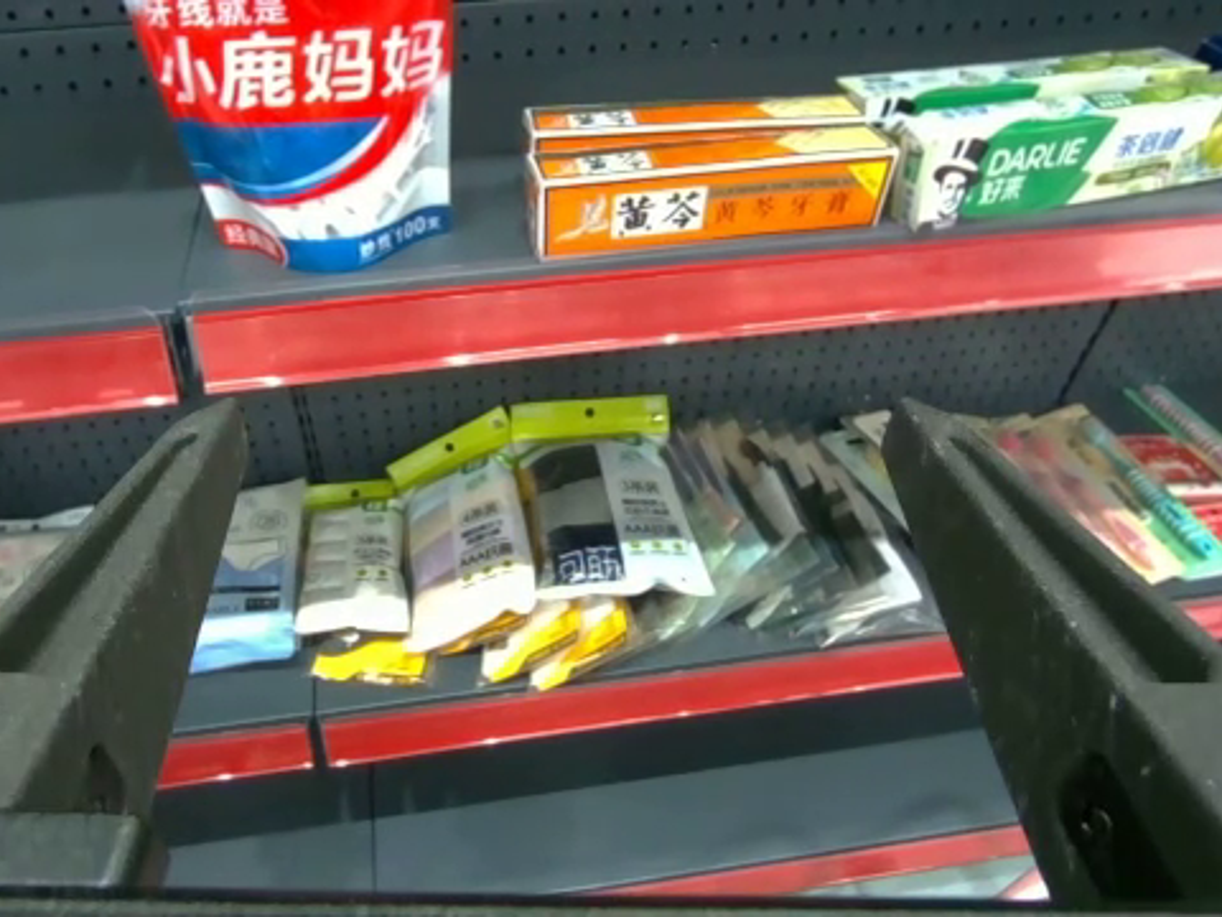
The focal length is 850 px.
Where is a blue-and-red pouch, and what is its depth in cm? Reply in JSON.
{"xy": [296, 115], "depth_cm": 39.0}
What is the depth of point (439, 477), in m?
0.820
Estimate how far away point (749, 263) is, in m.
0.436
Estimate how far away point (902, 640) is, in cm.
73.4
